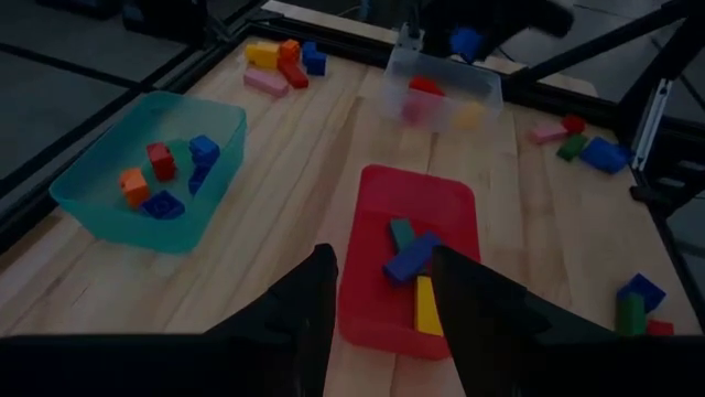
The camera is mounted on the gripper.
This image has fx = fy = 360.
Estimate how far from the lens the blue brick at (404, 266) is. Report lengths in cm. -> Maybe 36.7 cm.
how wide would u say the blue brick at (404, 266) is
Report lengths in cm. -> Around 2.8 cm across.
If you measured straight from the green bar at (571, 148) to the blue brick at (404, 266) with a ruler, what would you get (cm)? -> About 39.6 cm, straight-line.
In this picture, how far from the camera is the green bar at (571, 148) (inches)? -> About 22.7 in from the camera.
